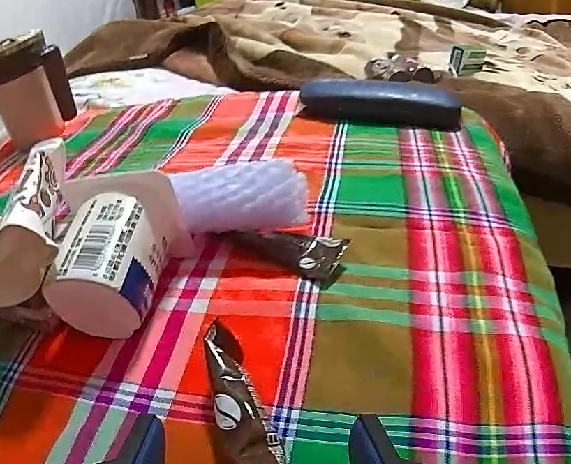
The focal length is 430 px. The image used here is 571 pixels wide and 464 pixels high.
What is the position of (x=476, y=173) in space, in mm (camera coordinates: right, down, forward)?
(134, -46, 281)

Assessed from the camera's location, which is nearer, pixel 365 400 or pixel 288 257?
pixel 365 400

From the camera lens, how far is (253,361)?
0.168 metres

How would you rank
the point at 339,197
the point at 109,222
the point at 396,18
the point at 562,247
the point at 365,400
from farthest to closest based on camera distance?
the point at 396,18 > the point at 562,247 > the point at 339,197 > the point at 109,222 > the point at 365,400

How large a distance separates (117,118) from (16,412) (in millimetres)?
363

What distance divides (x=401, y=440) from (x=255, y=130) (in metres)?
0.288

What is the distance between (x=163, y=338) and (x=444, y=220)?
0.164m

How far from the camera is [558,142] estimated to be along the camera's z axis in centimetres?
51.6

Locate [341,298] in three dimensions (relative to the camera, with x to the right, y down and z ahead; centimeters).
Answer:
(2.5, 3.0, 19.1)

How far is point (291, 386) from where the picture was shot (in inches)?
6.16

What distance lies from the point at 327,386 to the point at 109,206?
121mm

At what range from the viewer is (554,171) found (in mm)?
526

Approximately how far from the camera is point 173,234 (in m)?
0.208

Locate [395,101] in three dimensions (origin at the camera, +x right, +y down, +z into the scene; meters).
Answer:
(0.095, -0.116, 0.355)

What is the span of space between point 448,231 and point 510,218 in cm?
4.8

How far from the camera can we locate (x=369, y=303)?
0.188 m

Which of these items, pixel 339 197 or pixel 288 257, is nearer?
pixel 288 257

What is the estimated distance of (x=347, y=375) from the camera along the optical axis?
0.519 feet

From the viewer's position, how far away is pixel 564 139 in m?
0.514

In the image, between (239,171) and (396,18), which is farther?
(396,18)

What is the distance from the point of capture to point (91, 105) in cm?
63.8

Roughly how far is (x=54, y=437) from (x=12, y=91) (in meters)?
0.403

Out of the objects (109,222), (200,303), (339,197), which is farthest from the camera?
(339,197)
